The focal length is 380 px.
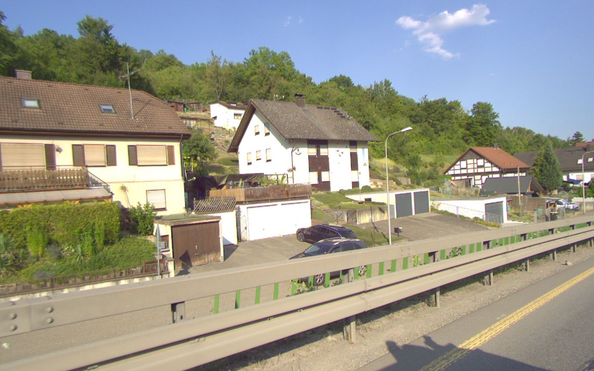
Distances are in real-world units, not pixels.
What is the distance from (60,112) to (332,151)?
1079 inches

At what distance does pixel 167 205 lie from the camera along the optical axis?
23.9m

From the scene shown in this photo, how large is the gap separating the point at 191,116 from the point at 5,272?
42.1 meters

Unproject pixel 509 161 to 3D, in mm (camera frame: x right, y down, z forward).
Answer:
(35087, -3772, 65180)

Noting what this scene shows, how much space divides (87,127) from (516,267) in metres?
21.3

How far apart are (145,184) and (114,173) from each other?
1918mm

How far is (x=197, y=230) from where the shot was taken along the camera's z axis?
19.8 meters

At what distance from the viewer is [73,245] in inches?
670

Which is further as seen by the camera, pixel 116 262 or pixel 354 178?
pixel 354 178

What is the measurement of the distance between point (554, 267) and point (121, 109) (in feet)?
78.2

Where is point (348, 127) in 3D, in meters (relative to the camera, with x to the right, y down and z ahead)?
(6.00, -6.57, 45.27)

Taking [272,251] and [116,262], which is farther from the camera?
[272,251]

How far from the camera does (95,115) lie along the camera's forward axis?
73.0 ft

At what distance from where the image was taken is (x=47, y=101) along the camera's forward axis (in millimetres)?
21575

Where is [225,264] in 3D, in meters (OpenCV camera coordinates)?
(-3.85, 4.09, 19.97)

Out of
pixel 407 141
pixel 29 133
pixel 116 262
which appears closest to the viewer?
pixel 116 262

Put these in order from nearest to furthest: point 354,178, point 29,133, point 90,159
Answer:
point 29,133
point 90,159
point 354,178

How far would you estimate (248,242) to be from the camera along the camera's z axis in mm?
25652

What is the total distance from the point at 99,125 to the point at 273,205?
41.5 feet

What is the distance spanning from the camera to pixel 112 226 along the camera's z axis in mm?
18020

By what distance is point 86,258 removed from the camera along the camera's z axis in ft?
53.7

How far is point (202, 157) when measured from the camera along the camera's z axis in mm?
39227

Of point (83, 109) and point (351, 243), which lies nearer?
point (351, 243)
